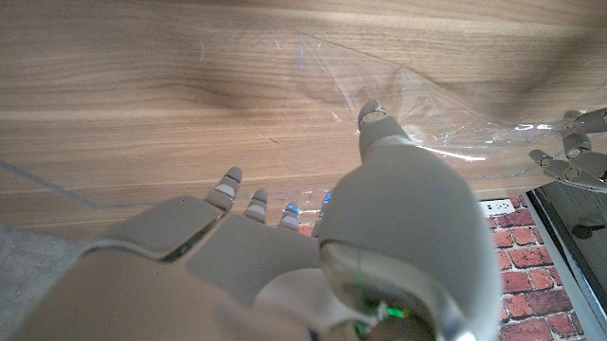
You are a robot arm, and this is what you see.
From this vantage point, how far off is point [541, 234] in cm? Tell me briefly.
It's roughly 83.4 cm from the lens.
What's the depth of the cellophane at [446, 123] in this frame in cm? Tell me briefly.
Its depth is about 32.9 cm.
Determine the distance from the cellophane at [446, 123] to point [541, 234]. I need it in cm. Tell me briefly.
About 91.5 cm.
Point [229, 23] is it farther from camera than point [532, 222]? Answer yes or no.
no
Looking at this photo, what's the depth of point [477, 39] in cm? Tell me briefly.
21.7 cm or so.
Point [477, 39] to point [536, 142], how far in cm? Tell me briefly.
It's about 36.7 cm.
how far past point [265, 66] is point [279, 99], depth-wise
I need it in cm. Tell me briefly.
It's 3.9 cm farther away.
